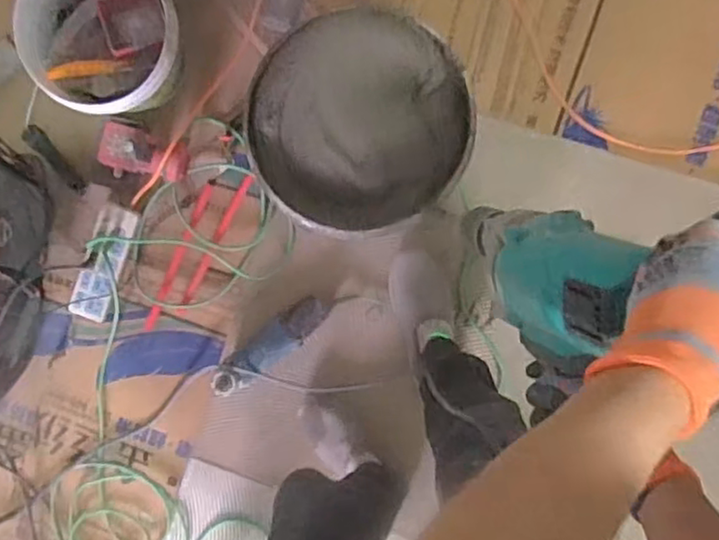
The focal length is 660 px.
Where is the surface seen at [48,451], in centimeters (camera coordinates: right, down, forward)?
(-61.6, 35.8, 123.5)

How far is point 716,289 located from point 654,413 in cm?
8.5

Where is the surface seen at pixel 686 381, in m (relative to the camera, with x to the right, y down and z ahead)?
(0.157, 0.054, 0.345)

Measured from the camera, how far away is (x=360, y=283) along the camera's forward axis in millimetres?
1200

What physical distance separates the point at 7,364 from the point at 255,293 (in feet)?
1.538

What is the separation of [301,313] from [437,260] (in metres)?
0.257

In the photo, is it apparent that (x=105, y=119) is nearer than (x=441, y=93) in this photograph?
No

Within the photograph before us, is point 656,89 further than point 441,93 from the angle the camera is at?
Yes

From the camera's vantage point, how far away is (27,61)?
963 millimetres

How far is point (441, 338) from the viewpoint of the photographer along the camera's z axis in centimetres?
112.5

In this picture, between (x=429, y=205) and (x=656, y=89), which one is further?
(x=656, y=89)

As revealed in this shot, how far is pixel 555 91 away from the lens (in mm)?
1198

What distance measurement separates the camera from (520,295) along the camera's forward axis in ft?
1.856

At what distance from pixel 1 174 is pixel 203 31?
17.14 inches

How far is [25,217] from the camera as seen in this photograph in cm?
111.3

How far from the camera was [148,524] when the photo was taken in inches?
49.06

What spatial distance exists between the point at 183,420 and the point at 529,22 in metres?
0.962

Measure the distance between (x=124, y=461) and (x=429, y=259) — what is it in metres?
0.704

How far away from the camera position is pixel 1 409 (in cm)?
120.4

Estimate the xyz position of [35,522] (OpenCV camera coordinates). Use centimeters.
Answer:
(-64.5, 50.0, 124.1)

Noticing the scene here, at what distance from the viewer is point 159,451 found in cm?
124.0
